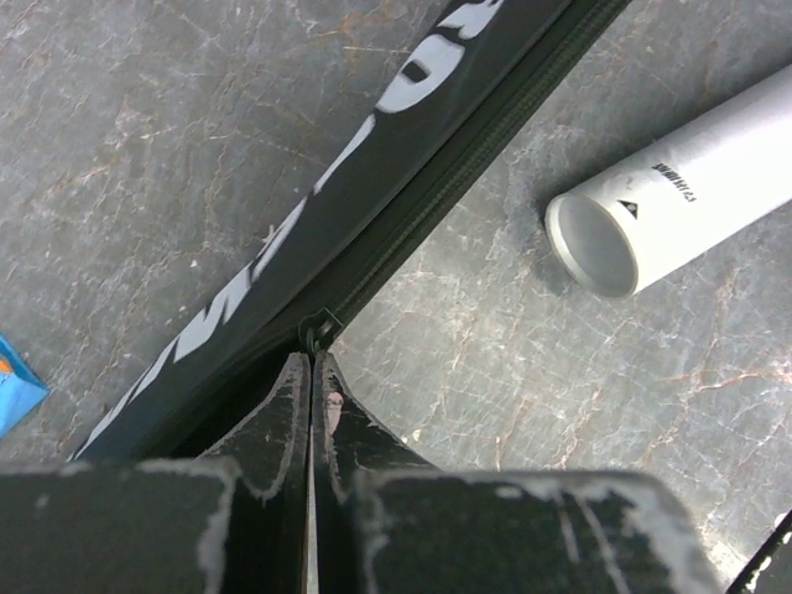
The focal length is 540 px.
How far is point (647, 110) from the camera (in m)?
0.331
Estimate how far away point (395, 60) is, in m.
0.320
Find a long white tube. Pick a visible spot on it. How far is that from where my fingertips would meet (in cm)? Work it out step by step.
Where the fingertips would meet: at (313, 365), depth ≈ 14.9 cm
Long white tube: at (634, 223), depth ≈ 26.0 cm
Forward = object depth − fingertip depth = 26.0 − 14.9 = 11.1 cm
Right of the fingertips ≈ 15.5 cm
Down from the fingertips ≈ -5.5 cm
Straight-line distance = √(forward² + right² + down²) = √(11.1² + 15.5² + (-5.5)²) = 19.8 cm
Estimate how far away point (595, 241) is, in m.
0.287
